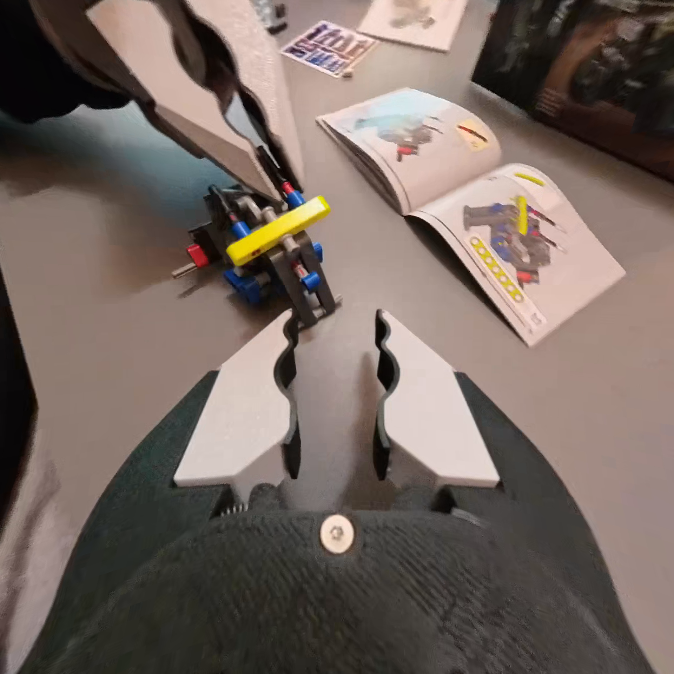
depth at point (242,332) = 7.2 in
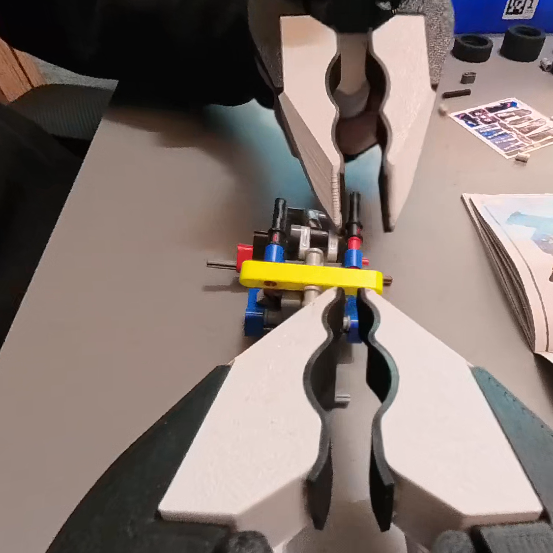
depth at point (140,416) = 7.4 in
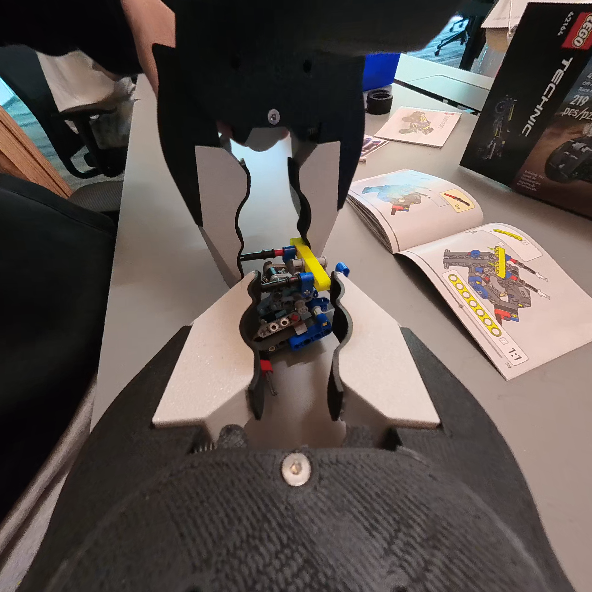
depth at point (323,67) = 4.3 in
